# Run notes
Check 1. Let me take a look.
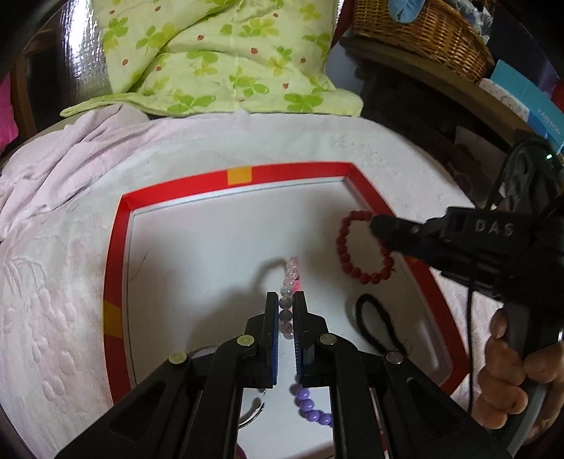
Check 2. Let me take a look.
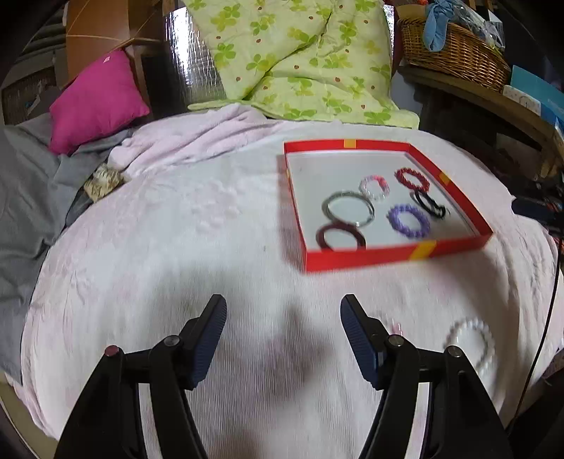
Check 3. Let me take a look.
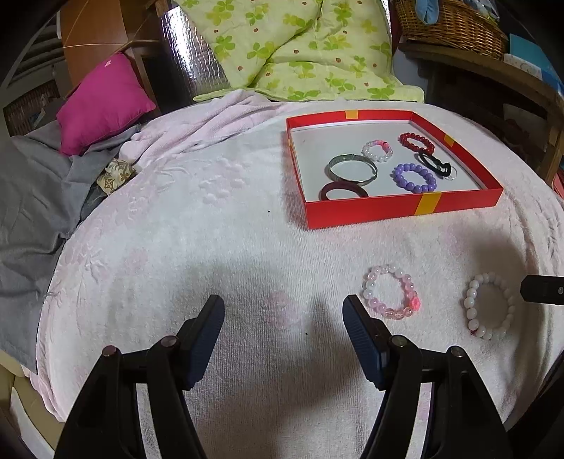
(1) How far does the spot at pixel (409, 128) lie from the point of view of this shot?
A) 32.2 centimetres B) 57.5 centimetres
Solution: A)
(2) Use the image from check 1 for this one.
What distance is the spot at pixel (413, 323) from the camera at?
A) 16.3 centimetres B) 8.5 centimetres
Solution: A)
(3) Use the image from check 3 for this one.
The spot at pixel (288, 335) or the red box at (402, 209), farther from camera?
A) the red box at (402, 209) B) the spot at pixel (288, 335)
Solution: A)
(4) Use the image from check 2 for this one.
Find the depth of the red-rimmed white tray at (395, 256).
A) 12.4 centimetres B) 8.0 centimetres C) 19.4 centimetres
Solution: C)
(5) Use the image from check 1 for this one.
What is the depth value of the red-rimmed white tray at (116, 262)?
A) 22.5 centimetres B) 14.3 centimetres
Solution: B)
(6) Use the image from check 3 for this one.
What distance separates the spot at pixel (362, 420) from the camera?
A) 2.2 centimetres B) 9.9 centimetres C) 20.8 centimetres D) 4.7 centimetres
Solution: B)
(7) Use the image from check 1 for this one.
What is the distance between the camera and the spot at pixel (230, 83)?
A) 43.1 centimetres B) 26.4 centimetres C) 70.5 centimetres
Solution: A)
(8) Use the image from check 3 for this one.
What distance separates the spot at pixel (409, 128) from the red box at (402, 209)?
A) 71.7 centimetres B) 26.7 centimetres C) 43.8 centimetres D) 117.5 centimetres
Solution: B)
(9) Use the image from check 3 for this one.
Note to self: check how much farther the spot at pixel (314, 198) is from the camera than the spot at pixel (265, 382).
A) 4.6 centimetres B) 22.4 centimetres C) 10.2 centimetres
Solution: C)
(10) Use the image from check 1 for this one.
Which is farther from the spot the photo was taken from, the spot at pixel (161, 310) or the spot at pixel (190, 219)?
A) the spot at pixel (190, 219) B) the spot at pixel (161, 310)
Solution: A)
